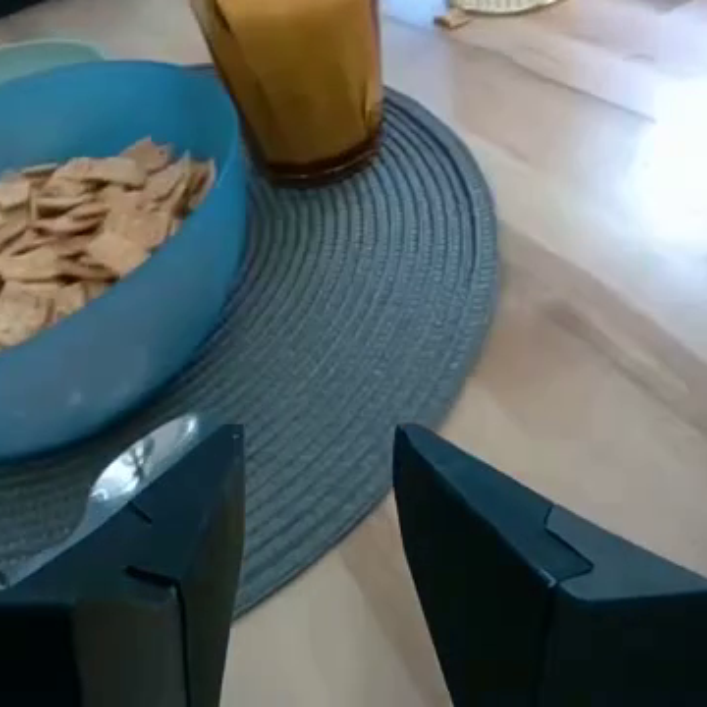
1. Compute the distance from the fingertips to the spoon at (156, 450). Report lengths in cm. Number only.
10.5
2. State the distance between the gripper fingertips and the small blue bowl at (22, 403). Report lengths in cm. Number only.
10.1
